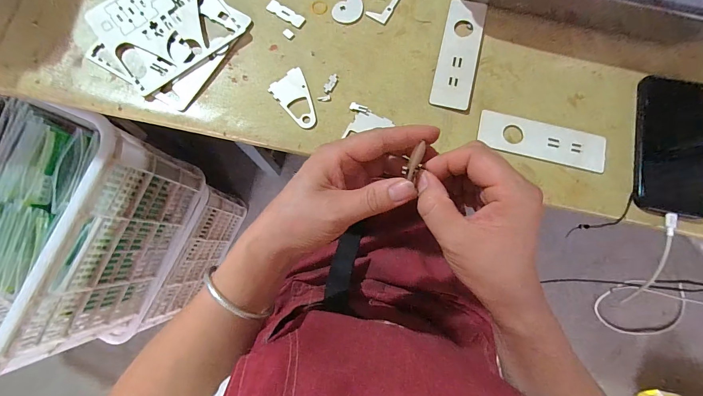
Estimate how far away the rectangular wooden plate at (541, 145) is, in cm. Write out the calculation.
Endpoints: (478, 126), (605, 156)
Actual size: about 15.1 cm
Apparent size = sqrt((605 - 478)^2 + (156 - 126)^2) = 130 px
Focal length: about 320 px
Distance from the camera = focal length * actual size / apparent size = 320 * 15.1 / 130 = 37.2 cm
